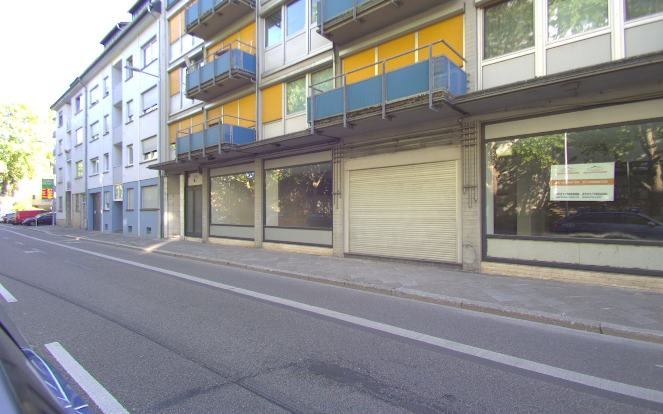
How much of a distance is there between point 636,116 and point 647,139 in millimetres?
2339

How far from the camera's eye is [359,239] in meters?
10.1

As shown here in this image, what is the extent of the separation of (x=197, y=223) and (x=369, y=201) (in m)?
10.0

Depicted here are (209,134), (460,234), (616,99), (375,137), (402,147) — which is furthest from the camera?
(209,134)

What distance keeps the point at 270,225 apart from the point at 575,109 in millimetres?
9987

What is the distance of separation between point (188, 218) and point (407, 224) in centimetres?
1205

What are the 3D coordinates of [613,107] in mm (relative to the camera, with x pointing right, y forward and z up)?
(5253, 6299, 1741)

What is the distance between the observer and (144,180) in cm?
2053

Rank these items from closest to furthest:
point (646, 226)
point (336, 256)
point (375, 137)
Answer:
point (375, 137), point (336, 256), point (646, 226)

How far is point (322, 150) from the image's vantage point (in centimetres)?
1105

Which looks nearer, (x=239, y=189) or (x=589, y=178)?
(x=589, y=178)

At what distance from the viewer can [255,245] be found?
13206 mm

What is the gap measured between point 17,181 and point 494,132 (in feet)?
313

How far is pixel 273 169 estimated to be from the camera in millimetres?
12647

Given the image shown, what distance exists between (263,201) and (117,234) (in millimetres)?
16615

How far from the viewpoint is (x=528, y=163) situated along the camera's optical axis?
38.6 ft

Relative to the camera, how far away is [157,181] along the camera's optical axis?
19300mm

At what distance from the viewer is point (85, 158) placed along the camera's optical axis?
29399mm

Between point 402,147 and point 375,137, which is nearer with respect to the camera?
point 402,147

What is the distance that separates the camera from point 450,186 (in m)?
8.33

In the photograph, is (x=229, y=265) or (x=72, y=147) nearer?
(x=229, y=265)

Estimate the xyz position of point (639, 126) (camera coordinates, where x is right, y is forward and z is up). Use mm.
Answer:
(5867, 6462, 1457)

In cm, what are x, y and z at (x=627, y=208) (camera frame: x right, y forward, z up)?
(1465, 1675, -12)
